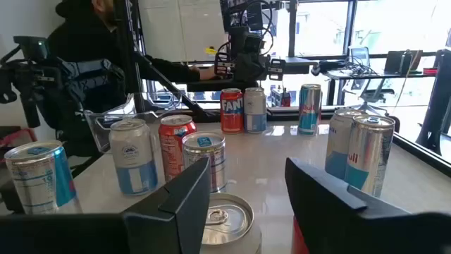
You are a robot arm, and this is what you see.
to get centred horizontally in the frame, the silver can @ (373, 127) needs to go left.
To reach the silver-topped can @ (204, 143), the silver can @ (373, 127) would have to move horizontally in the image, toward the left.
